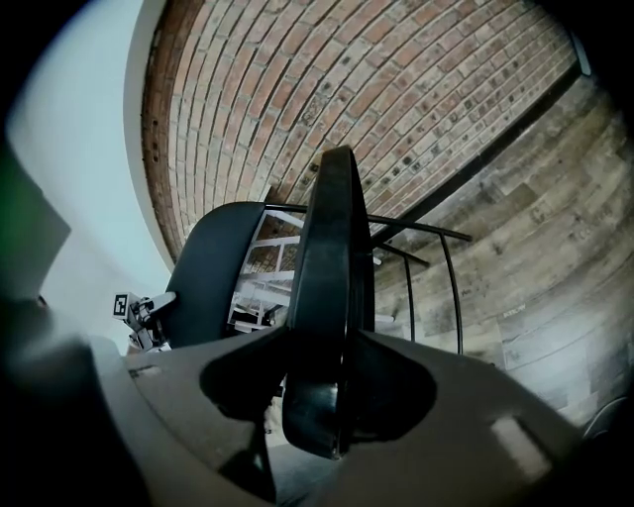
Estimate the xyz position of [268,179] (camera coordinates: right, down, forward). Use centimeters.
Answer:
(-21.7, -33.3, 61.0)

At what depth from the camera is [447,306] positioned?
0.475 m

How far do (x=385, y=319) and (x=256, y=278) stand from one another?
613mm

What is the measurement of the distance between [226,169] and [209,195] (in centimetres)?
20.3

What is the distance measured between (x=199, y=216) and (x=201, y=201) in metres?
0.133

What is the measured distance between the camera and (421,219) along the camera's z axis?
710mm

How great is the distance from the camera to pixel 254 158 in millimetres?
530

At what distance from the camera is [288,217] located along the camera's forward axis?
2.022ft

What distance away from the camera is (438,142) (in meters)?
0.415

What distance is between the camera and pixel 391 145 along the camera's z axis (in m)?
0.466

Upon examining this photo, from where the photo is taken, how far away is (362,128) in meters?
0.429

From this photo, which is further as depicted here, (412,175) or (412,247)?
(412,247)

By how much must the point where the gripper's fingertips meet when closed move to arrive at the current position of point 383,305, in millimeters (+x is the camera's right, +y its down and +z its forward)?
(372, 231, 648)

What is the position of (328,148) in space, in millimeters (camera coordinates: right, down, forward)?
(42, -406, 499)

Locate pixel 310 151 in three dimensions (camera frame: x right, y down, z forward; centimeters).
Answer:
(-2.6, -40.0, 51.1)

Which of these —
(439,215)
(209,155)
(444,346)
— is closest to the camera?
(444,346)

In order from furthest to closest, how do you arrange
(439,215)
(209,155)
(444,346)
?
(439,215), (209,155), (444,346)

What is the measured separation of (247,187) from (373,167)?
580 mm

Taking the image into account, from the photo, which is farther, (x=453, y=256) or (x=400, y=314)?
(x=400, y=314)

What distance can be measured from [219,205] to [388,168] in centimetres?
86.6

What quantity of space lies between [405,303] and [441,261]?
0.849 ft

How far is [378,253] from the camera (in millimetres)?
919

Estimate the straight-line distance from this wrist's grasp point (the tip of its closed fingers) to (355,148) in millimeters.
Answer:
618

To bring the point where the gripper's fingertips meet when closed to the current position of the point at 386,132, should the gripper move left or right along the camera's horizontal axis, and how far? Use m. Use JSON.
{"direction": "right", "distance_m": 0.263}

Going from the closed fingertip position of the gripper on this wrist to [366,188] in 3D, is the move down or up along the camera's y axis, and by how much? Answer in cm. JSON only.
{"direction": "up", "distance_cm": 35.4}

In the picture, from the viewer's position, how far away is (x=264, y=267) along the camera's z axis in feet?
4.013

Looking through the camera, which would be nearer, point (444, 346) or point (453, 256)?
point (444, 346)
